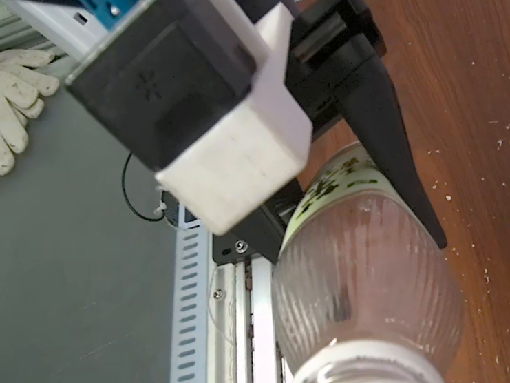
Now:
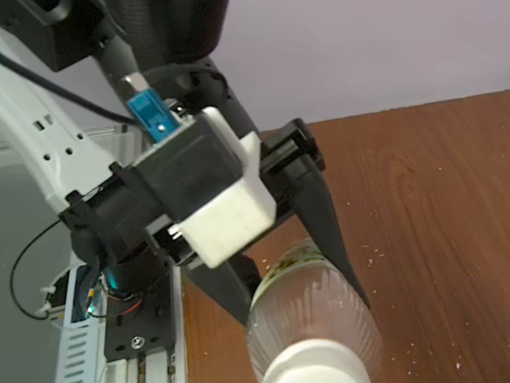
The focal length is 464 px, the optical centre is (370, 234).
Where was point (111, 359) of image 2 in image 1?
[220, 262]
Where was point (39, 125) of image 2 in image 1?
[81, 18]
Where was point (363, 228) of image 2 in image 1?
[494, 96]
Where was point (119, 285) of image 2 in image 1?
hidden
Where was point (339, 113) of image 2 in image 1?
out of view
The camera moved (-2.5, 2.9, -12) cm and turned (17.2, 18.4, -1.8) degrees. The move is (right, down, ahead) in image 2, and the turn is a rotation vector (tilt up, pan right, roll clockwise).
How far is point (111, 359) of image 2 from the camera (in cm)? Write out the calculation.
Match in image 1: (220, 262)
Lens distortion: small, but non-square pixels can throw off triangulation
Depth ≈ 50.1 cm
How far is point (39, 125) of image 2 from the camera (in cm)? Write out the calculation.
Match in image 1: (81, 18)
Lens distortion: small, but non-square pixels can throw off triangulation
Depth ≈ 41.0 cm
